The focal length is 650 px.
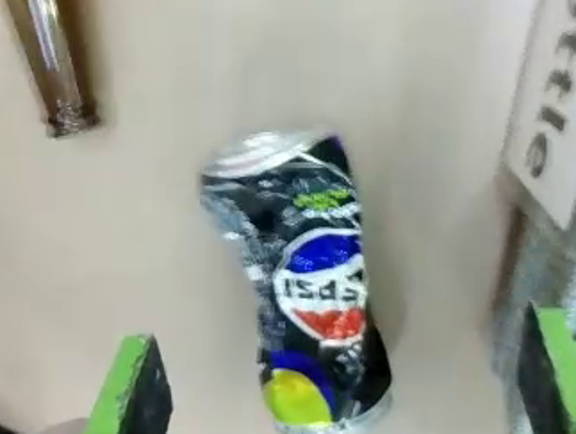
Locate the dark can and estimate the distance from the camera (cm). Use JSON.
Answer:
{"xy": [304, 275], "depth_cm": 25.3}

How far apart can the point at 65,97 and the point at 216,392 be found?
169 millimetres

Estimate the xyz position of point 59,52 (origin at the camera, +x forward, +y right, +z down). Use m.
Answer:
(0.259, -0.098, -0.070)

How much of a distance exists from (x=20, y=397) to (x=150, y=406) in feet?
0.960

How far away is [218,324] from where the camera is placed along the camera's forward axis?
1.045ft

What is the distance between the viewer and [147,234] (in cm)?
31.4

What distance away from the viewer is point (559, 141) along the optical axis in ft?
0.678

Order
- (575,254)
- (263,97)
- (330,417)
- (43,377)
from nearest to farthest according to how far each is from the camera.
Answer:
(575,254), (330,417), (263,97), (43,377)

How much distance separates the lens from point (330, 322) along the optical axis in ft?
0.832

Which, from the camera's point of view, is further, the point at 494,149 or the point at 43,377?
the point at 43,377

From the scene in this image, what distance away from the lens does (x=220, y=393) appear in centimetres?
33.1

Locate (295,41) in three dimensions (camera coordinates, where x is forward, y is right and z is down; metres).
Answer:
(0.270, 0.004, -0.075)

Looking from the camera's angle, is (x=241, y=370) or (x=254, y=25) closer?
(x=254, y=25)

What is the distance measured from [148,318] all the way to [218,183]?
11.5 cm

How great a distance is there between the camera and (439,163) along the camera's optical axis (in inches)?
10.63

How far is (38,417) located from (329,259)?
23.8cm

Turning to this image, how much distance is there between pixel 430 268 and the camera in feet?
0.932

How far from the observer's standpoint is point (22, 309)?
34.9cm
